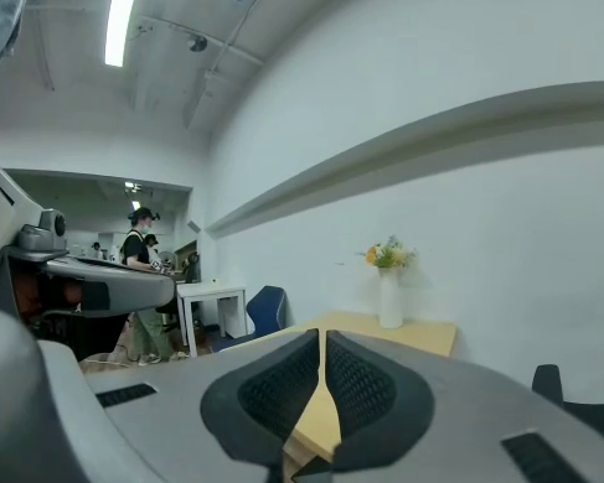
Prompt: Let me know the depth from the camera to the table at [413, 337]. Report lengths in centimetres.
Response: 57.0

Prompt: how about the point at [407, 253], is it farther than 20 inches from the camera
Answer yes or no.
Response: Yes

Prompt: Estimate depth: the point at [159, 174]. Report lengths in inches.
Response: 96.4

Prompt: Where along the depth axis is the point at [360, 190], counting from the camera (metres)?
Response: 0.942

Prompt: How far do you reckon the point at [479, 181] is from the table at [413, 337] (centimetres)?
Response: 65.5

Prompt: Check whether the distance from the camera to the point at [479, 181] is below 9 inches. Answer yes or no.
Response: No

